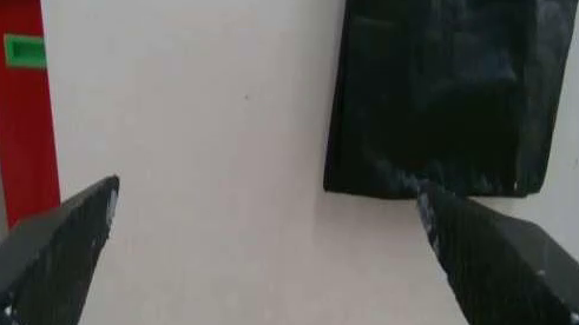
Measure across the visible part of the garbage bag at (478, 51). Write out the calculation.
True span ~ 28.3 cm
Endpoints: (344, 35), (565, 62)
Apparent span = sqrt((565 - 344)**2 + (62 - 35)**2) = 223 px
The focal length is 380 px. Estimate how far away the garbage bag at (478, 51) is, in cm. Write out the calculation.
Distance = focal length * true span / apparent span = 380 * 28.3 / 223 = 48.2 cm
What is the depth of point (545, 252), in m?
0.085
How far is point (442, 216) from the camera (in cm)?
10.9
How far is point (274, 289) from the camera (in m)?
0.621
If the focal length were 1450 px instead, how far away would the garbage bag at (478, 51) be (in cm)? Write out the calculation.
Distance = focal length * true span / apparent span = 1450 * 28.3 / 223 = 184.0 cm
